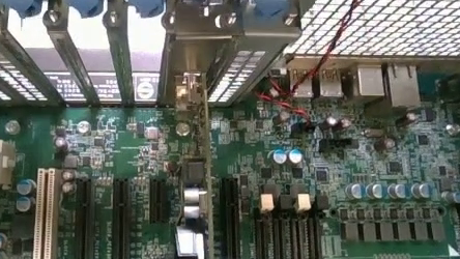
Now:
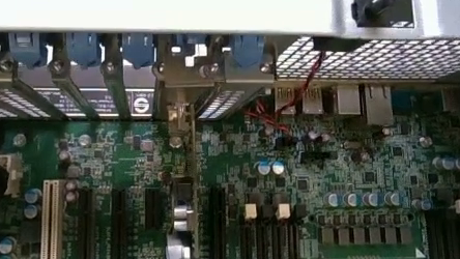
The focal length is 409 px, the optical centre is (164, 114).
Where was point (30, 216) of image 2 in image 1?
[23, 209]
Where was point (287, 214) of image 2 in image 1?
[307, 206]
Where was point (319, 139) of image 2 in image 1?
[339, 125]
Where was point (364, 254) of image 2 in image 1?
[392, 252]
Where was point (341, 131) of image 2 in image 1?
[361, 118]
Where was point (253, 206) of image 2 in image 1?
[269, 197]
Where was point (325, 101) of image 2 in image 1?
[344, 83]
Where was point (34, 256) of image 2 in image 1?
[27, 254]
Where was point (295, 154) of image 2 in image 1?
[313, 143]
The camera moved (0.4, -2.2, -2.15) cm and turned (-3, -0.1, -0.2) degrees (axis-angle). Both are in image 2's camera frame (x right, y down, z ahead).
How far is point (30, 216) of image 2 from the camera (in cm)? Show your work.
Same point in image 1: (23, 209)
Lens distortion: small
With the camera's turn undone = (23, 209) rotated by (3, 0.1, 0.2) degrees = (25, 186)
Shift in y = 186 - 216 = -30 px
Pixels from centre = 186 - 114 = 72 px
Depth = (focal length · move down - pixels from centre · move ahead) / shift = (409 · (-2.2) - 72 · (-2.15)) / (-30) = (-899.8 - (-154.8)) / (-30) = -745 / (-30) = 24.8 cm
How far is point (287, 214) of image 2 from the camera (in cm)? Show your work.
Same point in image 1: (307, 206)
Lens distortion: small
With the camera's turn undone = (307, 206) rotated by (3, 0.1, 0.2) degrees = (306, 184)
Shift in y = 184 - 214 = -30 px
Pixels from centre = 184 - 114 = 70 px
Depth = (focal length · move down - pixels from centre · move ahead) / shift = (409 · (-2.2) - 70 · (-2.15)) / (-30) = (-899.8 - (-150.5)) / (-30) = -749.3 / (-30) = 25.0 cm
